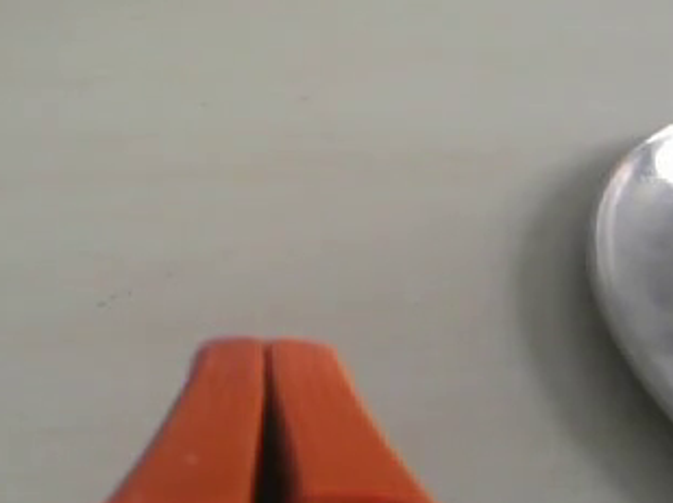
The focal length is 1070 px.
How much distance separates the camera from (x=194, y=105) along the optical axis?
1.523 feet

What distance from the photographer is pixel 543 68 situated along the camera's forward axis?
510 millimetres

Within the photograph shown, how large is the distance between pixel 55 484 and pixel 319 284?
117 mm

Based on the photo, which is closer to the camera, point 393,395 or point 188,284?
point 393,395

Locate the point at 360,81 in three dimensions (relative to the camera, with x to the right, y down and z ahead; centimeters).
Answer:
(1.1, -7.8, 49.0)

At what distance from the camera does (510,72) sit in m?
0.51

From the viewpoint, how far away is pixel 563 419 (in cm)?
34.8

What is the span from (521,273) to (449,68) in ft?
0.47

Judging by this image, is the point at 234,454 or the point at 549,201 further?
the point at 549,201

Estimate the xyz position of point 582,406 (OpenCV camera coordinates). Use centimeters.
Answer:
(7.7, 4.8, 35.2)

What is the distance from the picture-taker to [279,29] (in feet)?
1.71

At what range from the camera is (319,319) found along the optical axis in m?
0.37

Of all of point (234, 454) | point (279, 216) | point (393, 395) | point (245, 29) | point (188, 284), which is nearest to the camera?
point (234, 454)

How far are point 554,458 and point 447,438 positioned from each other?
0.104 ft

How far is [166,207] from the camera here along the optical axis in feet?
1.34

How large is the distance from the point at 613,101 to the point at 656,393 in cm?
19.0

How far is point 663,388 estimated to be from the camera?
1.131 ft

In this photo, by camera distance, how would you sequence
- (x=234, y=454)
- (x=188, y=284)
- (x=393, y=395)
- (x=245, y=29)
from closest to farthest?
(x=234, y=454)
(x=393, y=395)
(x=188, y=284)
(x=245, y=29)

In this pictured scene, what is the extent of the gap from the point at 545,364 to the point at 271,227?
0.11 m

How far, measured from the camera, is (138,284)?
14.83 inches

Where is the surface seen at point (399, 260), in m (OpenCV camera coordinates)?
(0.023, 0.003, 0.397)

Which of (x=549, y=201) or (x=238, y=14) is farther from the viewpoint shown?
(x=238, y=14)

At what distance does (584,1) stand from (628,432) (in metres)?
0.29
